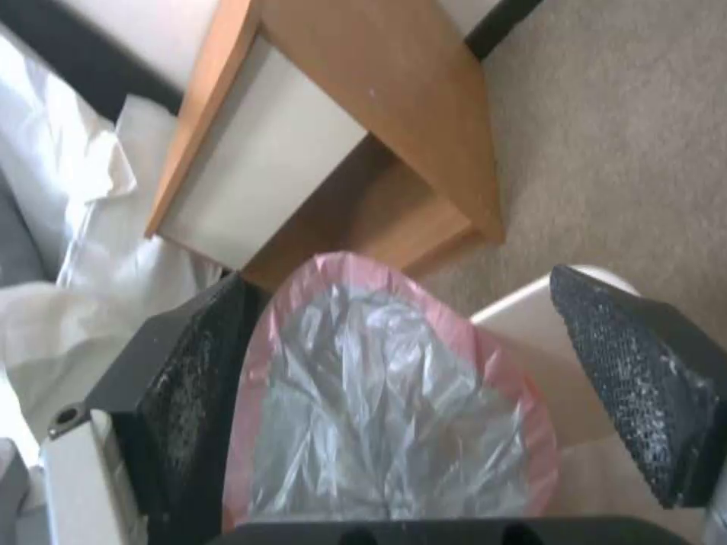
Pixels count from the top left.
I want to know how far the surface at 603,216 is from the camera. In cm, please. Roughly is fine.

50 cm

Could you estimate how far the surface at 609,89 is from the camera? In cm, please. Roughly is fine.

54 cm

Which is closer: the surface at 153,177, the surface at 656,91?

The surface at 656,91

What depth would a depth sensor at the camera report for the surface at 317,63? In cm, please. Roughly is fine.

40 cm

